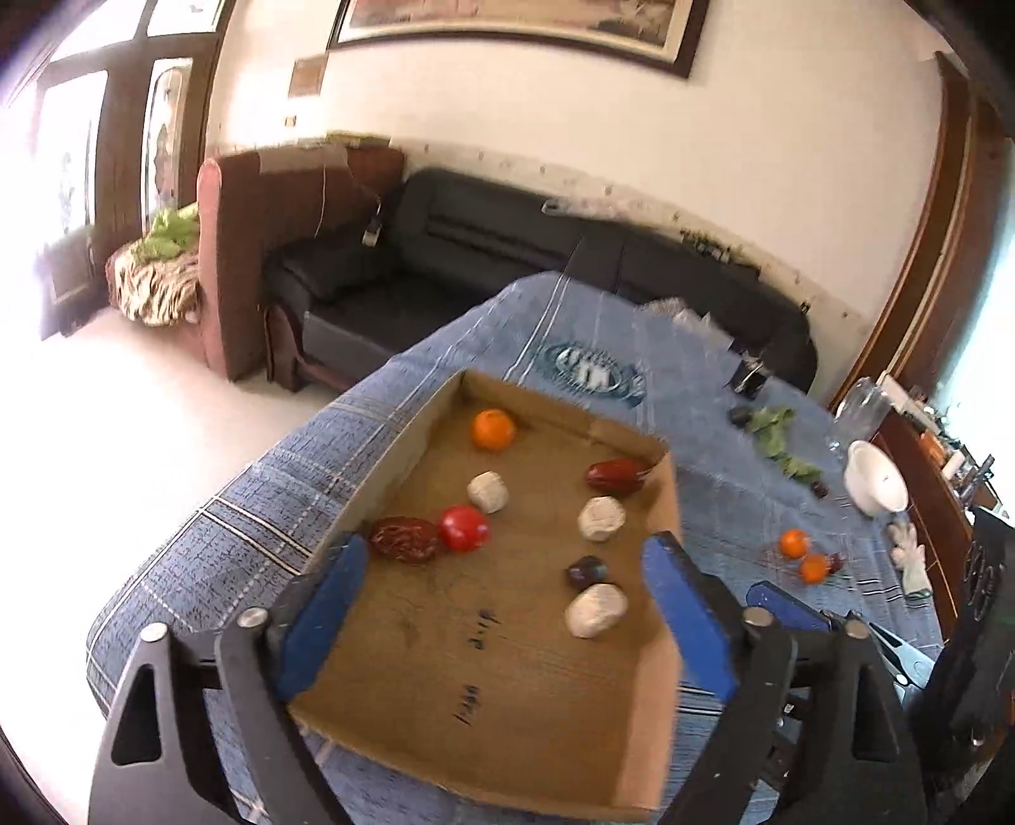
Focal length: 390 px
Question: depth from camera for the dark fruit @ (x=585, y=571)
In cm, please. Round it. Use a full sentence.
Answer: The depth of the dark fruit @ (x=585, y=571) is 23 cm.

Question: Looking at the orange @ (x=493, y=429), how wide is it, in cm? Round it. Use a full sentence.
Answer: A grasp on the orange @ (x=493, y=429) requires a jaw opening of about 4 cm.

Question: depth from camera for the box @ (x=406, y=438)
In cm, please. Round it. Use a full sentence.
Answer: The box @ (x=406, y=438) is at a depth of 27 cm.

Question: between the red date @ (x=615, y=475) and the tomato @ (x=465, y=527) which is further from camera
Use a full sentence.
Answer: Checking the red date @ (x=615, y=475) against the tomato @ (x=465, y=527), the farther from the camera turns out to be the red date.

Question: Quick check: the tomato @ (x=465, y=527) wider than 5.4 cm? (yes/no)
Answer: No

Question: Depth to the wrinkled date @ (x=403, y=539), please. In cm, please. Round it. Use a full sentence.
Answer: The range from the camera to the wrinkled date @ (x=403, y=539) is 22 cm.

